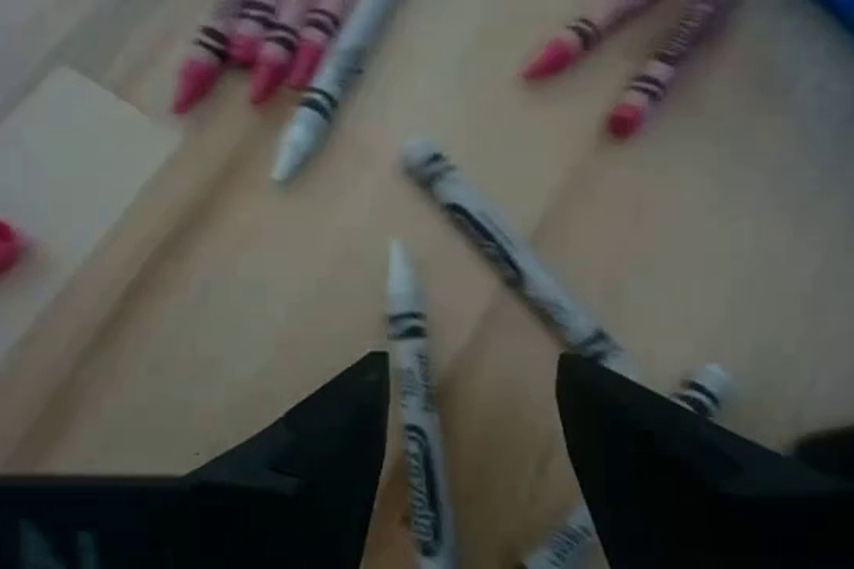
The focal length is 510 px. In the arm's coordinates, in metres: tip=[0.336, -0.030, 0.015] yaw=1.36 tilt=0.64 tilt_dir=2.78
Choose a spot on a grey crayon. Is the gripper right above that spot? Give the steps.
Grey crayon: pixel (415, 427)
Where the gripper would land: (463, 386)
Error right in the image ≈ -0.012 m
Error up in the image ≈ -0.011 m
Image right, in the arm's axes = (cos(yaw), sin(yaw)) = (cos(1.36), sin(1.36)) = (0.209, 0.978)
Image up, in the arm's axes = (-sin(yaw), cos(yaw)) = (-0.978, 0.209)
Move = error right × image right + error up × image up = -0.012 × (0.209, 0.978) + (-0.011) × (-0.978, 0.209) = (0.008, -0.014) m
Target = tip + move = (0.336, -0.030) + (0.008, -0.014) = (0.344, -0.044) m
Length of the move = √(0.008² + (-0.014)²) = 0.016 m
Lined up (within 0.02 m)? 0.016 < 0.02, so yes
